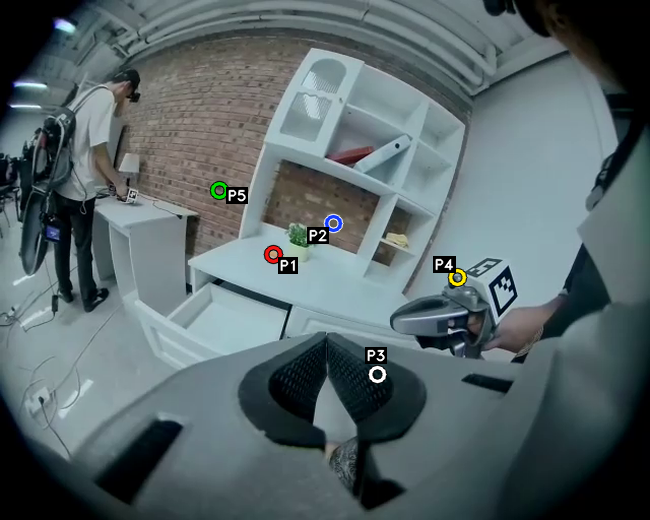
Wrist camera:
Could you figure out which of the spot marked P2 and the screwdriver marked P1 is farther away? I think the spot marked P2.
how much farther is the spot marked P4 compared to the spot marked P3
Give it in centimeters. 14.2 cm farther.
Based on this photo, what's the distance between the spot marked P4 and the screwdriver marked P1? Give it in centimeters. Around 68.9 cm.
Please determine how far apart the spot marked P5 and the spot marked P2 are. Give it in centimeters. roughly 87.4 cm
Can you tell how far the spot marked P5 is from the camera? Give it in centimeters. Its depth is about 95.1 cm.
